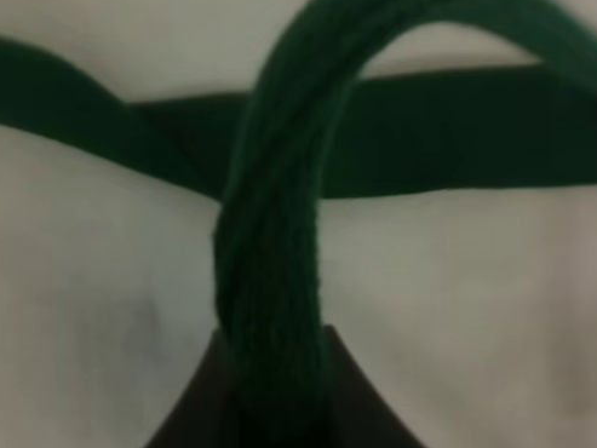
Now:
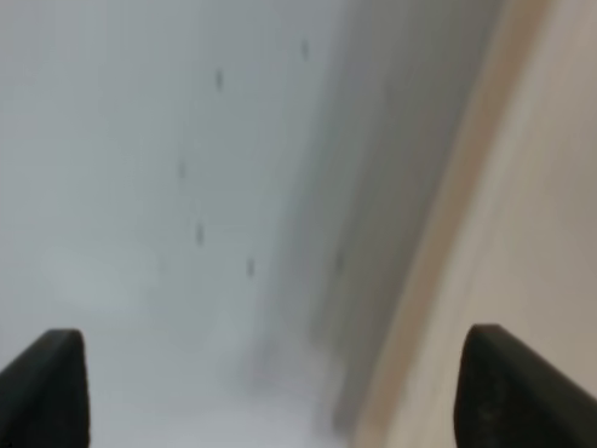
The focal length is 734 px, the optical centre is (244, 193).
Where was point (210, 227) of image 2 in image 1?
out of view
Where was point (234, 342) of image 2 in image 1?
out of view
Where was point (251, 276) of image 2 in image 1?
out of view
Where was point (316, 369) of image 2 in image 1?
out of view
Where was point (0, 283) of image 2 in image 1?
out of view
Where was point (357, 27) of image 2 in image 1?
out of view
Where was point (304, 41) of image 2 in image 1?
out of view
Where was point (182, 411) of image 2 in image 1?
out of view
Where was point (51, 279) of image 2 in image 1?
out of view
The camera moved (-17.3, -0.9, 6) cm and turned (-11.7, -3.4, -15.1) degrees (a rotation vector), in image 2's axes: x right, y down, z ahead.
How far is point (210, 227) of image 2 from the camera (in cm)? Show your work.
Match in image 1: out of view, so can't triangulate
Depth ≈ 28.3 cm
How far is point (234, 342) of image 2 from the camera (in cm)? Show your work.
Match in image 1: out of view, so can't triangulate
Depth ≈ 29.7 cm
